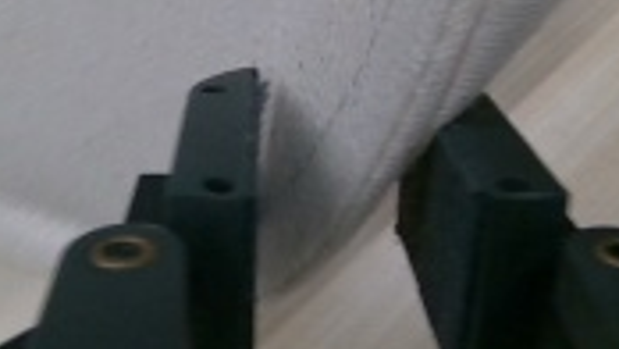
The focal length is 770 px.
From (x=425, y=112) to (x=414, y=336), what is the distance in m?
0.123

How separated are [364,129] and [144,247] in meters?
0.036

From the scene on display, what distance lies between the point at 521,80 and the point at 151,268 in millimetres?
195

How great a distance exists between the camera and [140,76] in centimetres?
17.1

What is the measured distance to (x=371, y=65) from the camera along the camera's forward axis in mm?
98

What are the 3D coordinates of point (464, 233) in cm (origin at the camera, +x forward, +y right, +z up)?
(8.5, 1.7, -0.6)

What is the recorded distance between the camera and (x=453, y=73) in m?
0.094

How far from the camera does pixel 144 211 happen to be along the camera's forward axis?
91 mm

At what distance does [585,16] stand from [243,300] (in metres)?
0.207

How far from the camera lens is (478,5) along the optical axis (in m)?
0.090

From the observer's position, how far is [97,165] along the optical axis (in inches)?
6.74

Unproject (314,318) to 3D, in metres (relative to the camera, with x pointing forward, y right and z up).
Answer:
(0.216, 0.001, -0.040)

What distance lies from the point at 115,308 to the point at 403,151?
0.151 feet

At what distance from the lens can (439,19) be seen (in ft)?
0.297

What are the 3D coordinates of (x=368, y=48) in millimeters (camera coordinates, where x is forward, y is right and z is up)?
(98, 7, 16)

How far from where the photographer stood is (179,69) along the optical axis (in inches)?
6.56

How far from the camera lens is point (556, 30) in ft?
0.831

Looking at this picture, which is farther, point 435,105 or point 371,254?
point 371,254
